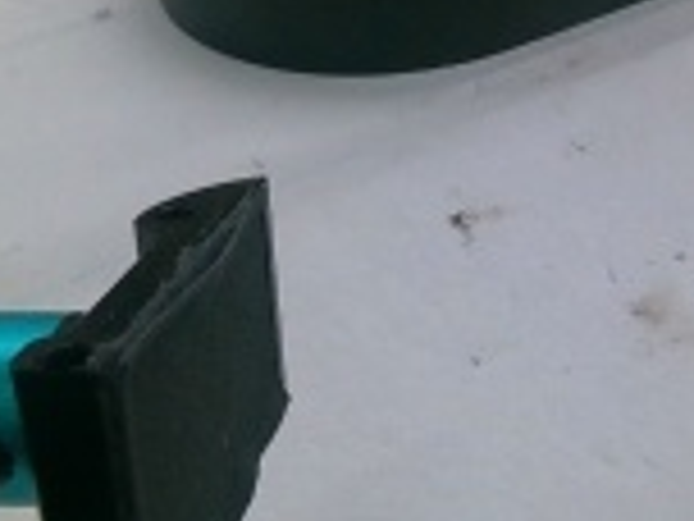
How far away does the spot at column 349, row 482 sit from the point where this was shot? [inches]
Approx. 7.3 inches
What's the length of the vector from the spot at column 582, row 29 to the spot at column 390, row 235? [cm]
Approx. 10.6 centimetres
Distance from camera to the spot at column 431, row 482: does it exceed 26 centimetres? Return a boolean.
False
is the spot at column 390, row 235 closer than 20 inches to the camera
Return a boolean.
True
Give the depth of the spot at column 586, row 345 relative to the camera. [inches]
Approx. 7.9 inches
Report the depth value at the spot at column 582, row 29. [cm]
Approx. 29.4 centimetres
